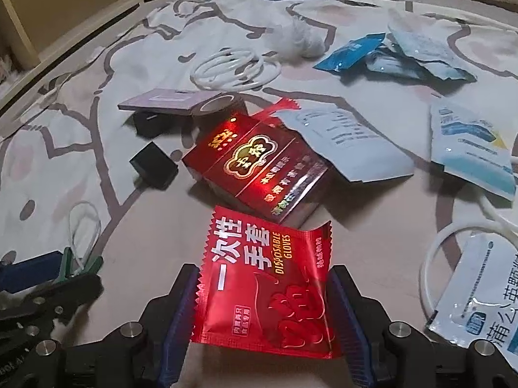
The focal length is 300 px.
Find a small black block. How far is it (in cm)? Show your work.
Position in the image: (152, 164)
Edge pixels: (143, 179), (167, 155)
Apparent size = √((167 − 143)² + (179 − 155)²) = 34 px
True size ≈ 2.6 cm
Distance = focal length × true size / apparent size = 300 × 2.6 / 34 = 22.9 cm
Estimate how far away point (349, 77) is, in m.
0.274
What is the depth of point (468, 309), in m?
0.119
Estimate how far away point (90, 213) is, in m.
0.212
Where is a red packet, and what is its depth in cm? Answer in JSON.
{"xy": [263, 272], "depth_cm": 11.7}
